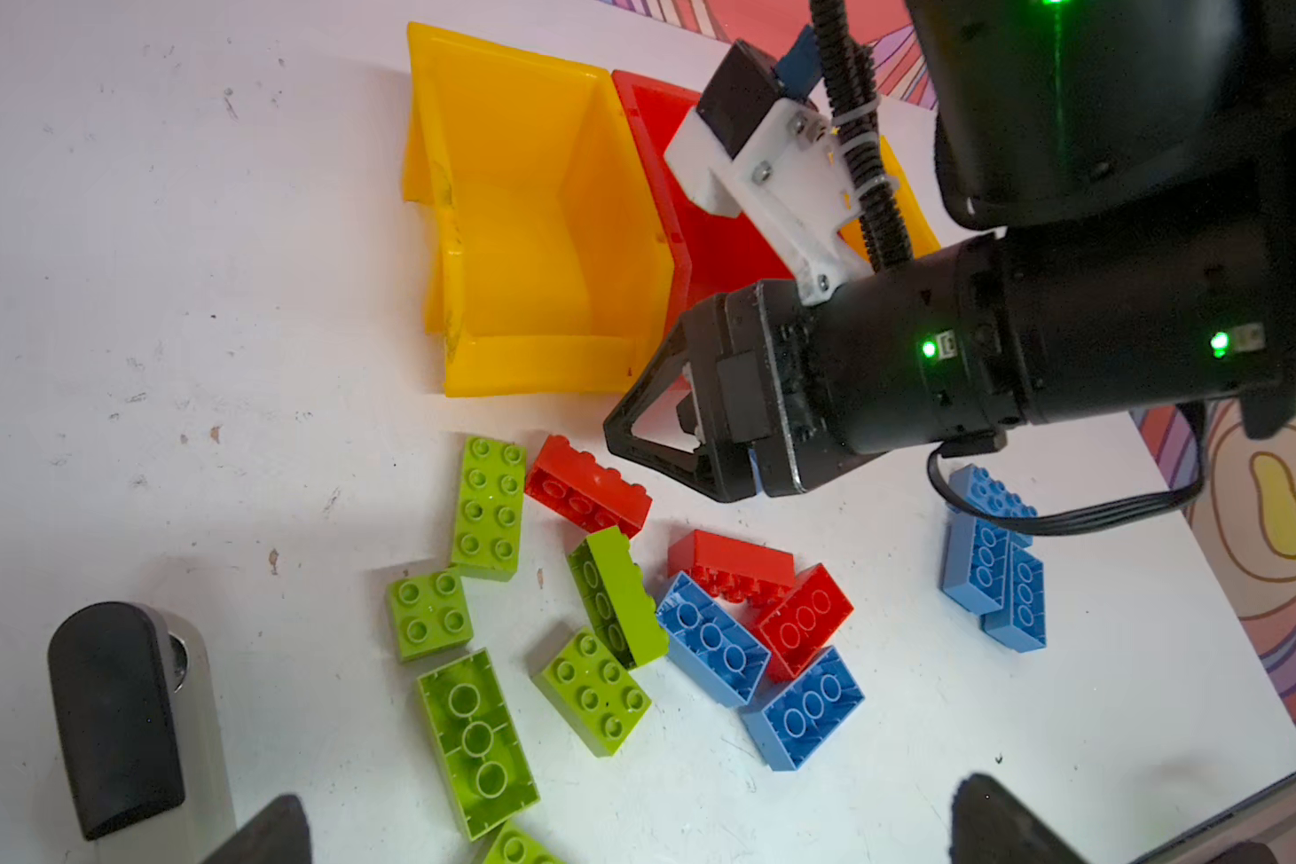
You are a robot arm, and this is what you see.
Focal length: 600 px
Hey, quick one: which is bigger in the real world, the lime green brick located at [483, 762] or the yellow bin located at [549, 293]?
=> yellow bin
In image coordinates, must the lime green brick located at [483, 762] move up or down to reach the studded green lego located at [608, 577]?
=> up
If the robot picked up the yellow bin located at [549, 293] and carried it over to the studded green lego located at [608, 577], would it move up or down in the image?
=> down
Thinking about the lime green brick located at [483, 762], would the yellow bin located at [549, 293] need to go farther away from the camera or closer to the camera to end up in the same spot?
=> closer
